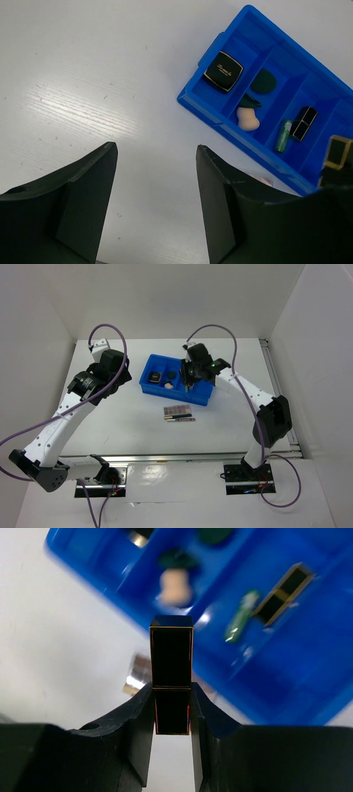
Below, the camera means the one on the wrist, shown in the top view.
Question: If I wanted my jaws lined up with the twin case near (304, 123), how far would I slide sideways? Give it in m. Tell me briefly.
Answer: My estimate is 0.282 m to the right.

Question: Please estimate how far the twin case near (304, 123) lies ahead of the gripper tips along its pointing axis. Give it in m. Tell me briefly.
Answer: 0.215 m ahead.

